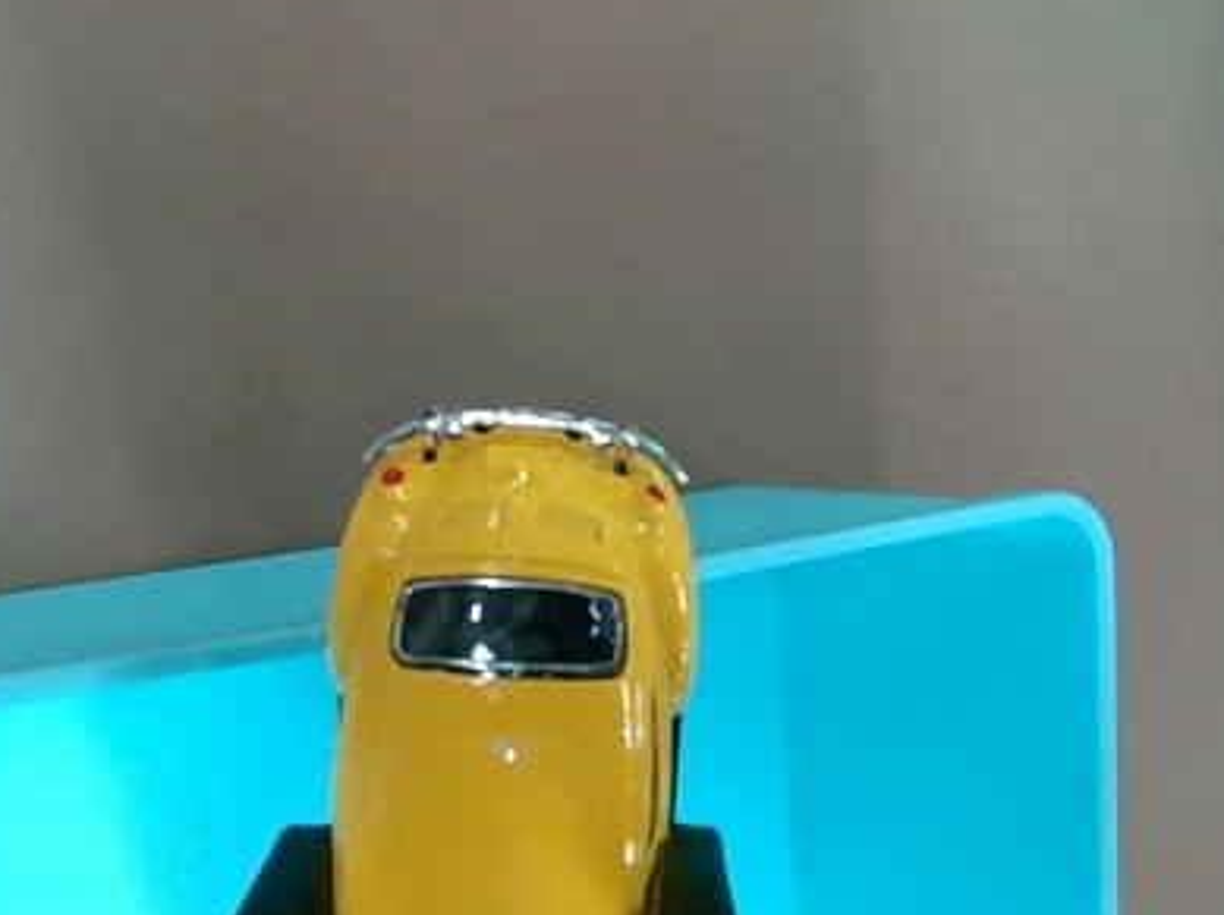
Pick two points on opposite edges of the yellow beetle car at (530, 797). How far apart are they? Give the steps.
Real span ≈ 4.0 cm
Edges: (335, 788), (671, 805)
Span in pixels = √((671 − 335)² + (805 − 788)²) = 336 px
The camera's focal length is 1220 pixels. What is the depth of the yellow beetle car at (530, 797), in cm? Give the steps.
Depth = focal length × real span / span in pixels = 1220 × 4.0 / 336 = 14.5 cm
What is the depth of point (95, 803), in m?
0.248
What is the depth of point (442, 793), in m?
0.138
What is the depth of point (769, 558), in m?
0.197
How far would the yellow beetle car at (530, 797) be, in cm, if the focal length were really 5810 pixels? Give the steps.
Depth = focal length × real span / span in pixels = 5810 × 4.0 / 336 = 69.2 cm
